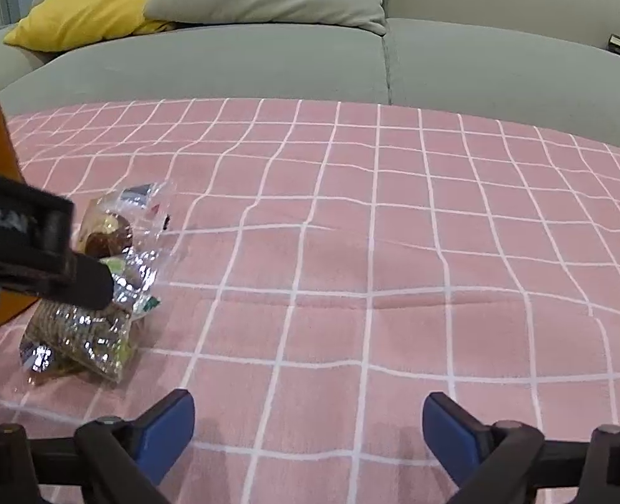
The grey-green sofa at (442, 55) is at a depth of 63.3 cm.
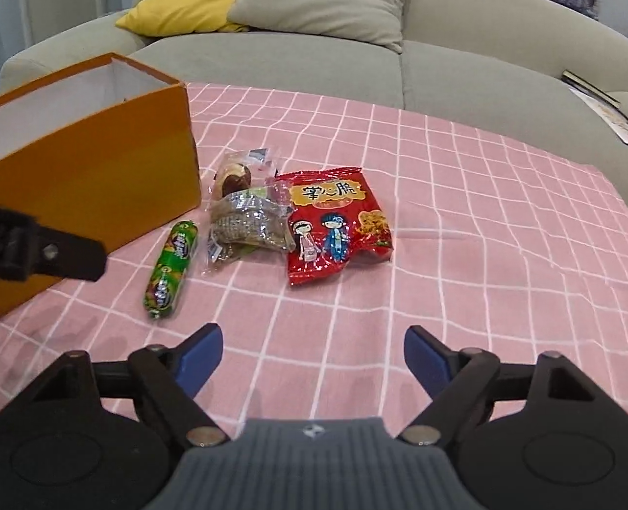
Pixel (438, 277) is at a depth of 27.0 cm.
